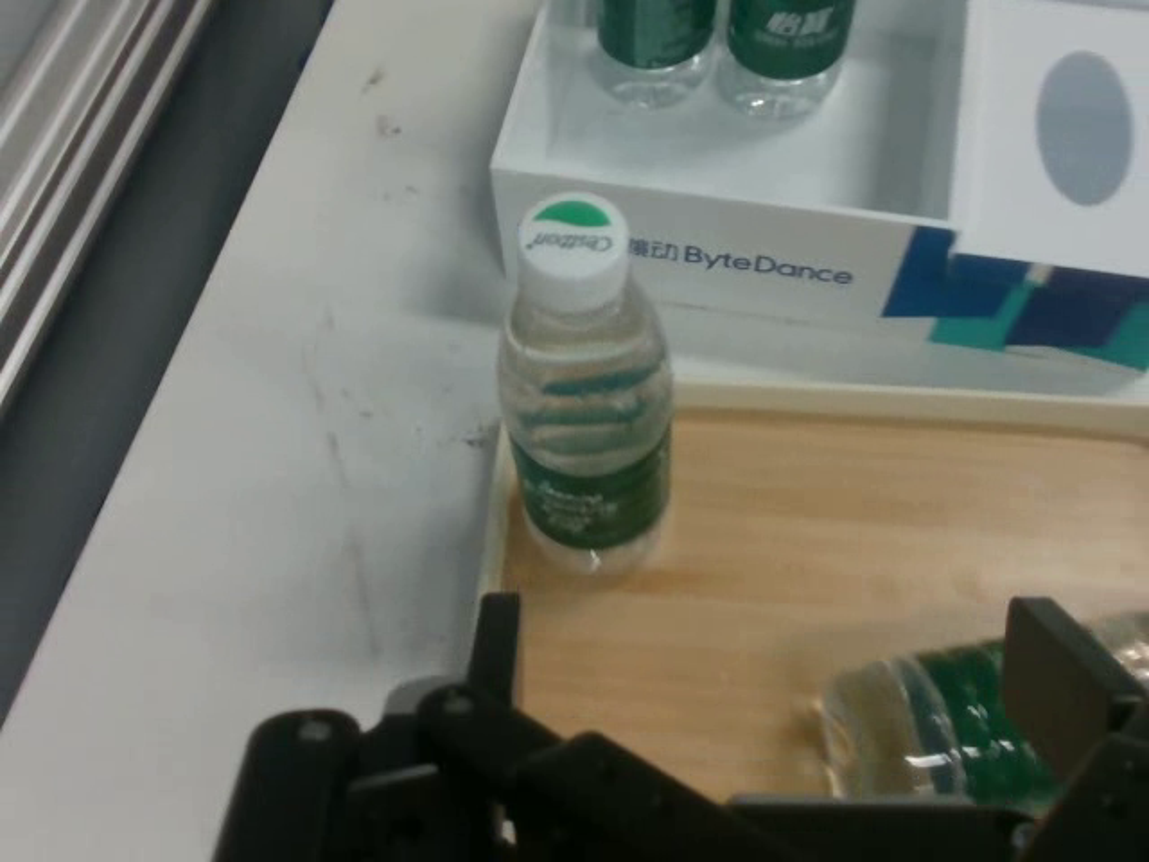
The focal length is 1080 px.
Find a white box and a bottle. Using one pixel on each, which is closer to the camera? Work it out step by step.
White box: pixel (979, 85), depth: about 47.0 cm
Bottle: pixel (584, 367), depth: about 32.1 cm
Depths: 32.1 < 47.0
Answer: bottle
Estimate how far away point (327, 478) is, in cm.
47.6
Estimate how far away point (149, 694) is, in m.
0.433
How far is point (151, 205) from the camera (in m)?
0.625
